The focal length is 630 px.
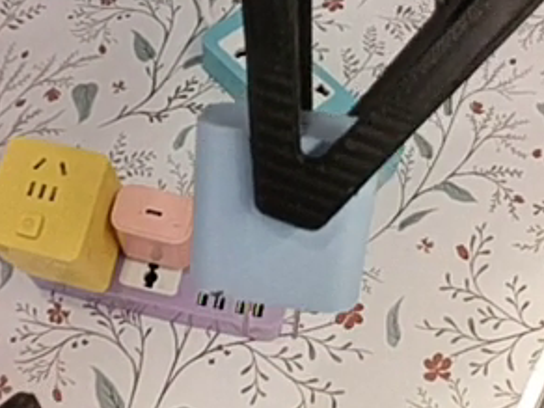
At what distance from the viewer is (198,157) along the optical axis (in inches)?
5.54

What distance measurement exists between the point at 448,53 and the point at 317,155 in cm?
3.5

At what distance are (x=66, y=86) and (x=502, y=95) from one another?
0.327 metres

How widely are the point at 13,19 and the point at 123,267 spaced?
0.243m

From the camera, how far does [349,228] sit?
140 mm

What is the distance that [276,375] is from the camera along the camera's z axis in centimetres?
36.5

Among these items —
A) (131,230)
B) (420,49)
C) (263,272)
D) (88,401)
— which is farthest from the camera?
(88,401)

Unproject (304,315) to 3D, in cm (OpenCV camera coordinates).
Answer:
(1.9, 6.8, 38.2)

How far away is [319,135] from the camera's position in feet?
0.438

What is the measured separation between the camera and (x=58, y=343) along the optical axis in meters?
0.364

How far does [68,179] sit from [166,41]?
0.625 feet

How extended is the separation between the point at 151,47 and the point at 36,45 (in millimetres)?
92

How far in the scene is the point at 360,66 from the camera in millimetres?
462

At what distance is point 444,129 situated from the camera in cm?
44.3

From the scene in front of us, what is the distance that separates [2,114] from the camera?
427mm

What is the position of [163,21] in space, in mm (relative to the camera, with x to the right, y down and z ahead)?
(-85, -139, 471)

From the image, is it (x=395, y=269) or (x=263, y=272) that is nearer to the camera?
(x=263, y=272)

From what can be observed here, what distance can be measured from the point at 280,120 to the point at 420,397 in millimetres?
286

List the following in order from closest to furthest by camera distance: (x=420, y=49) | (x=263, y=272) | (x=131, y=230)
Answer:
(x=420, y=49), (x=263, y=272), (x=131, y=230)

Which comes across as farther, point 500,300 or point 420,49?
point 500,300

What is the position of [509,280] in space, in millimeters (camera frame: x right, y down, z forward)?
(155, 53, 397)

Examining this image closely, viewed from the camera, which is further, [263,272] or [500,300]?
[500,300]

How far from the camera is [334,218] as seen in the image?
13.8 centimetres
